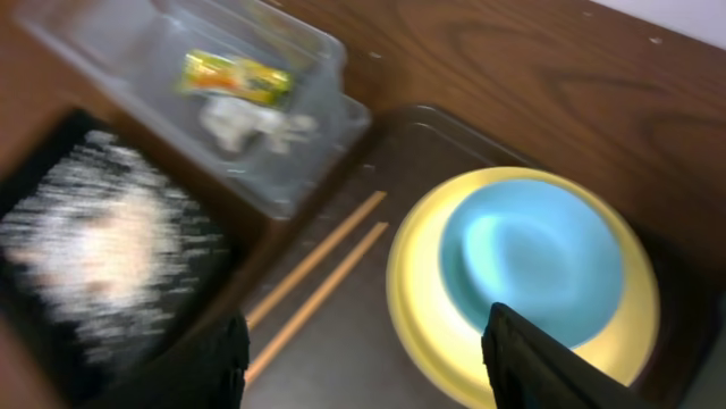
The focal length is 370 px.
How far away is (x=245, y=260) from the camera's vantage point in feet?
1.091

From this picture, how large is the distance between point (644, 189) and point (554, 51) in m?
0.156

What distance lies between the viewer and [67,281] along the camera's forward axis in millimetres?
358

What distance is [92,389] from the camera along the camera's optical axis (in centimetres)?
31.8

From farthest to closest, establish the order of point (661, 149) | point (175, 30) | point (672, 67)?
point (175, 30), point (672, 67), point (661, 149)

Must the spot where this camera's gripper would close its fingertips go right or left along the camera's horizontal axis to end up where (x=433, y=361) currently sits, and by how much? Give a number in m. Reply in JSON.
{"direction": "right", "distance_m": 0.056}

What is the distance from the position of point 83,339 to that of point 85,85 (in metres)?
0.303

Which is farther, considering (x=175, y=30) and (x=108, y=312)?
(x=175, y=30)

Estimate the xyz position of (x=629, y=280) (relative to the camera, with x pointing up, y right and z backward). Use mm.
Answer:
(-56, 195, -264)

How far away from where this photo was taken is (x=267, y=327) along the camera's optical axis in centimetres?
31.0

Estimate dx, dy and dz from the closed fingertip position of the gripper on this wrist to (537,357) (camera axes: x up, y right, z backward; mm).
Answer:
(7, 33, 28)

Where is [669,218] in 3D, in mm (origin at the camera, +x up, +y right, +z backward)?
(-13, 248, -291)

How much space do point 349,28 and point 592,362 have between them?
1.274ft

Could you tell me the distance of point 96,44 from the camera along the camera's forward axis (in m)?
0.412

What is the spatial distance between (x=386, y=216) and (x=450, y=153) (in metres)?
0.083

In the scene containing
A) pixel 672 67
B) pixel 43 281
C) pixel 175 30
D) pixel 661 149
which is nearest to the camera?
pixel 661 149

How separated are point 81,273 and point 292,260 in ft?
0.713

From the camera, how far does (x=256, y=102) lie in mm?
360

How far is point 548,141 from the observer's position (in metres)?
0.329

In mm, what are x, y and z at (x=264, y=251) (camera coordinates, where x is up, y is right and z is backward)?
(-44, -86, -334)

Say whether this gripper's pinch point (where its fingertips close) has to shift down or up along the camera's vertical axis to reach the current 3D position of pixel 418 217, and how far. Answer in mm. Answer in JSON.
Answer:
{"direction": "up", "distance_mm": 23}

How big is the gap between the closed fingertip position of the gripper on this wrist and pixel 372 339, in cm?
21.4

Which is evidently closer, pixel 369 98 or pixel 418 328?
pixel 418 328

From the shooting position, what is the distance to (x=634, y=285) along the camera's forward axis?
263 millimetres

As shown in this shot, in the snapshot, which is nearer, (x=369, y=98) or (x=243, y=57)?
(x=369, y=98)

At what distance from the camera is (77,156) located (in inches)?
16.17

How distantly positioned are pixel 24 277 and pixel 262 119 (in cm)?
29.0
